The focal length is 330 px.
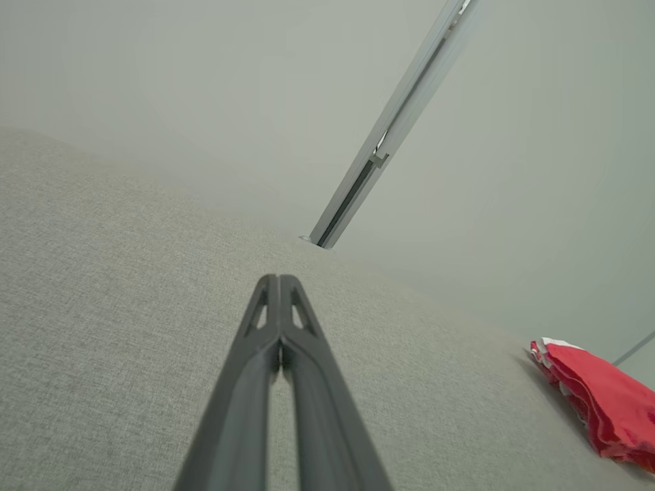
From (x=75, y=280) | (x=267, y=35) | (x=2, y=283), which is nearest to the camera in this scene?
(x=2, y=283)

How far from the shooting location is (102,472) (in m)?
0.143

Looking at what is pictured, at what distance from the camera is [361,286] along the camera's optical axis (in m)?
0.455

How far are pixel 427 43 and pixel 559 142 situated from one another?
0.379 metres

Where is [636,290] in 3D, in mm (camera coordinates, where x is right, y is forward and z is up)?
(886, 1035, -129)

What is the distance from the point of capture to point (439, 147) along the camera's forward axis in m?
0.787

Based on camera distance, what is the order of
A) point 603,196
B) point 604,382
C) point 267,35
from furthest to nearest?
point 603,196
point 267,35
point 604,382

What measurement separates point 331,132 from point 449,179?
0.296 meters

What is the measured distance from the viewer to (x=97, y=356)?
183mm

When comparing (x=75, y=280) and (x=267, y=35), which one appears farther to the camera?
(x=267, y=35)

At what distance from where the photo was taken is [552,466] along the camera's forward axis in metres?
0.333

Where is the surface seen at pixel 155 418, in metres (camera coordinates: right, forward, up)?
(-0.097, 0.174, -0.099)

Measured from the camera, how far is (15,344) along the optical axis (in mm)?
163

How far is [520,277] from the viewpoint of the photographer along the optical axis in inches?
38.48

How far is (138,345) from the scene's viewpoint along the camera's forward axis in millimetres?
203

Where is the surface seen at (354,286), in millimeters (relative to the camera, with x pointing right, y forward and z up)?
(33, 442, -53)

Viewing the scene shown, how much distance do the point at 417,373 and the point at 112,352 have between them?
276mm

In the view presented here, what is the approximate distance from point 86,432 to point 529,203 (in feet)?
3.162

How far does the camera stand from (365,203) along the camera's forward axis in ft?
2.737

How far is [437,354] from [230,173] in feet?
1.915

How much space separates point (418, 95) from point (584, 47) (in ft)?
1.089

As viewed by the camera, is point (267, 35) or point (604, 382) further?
point (267, 35)

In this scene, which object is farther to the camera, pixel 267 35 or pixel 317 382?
pixel 267 35
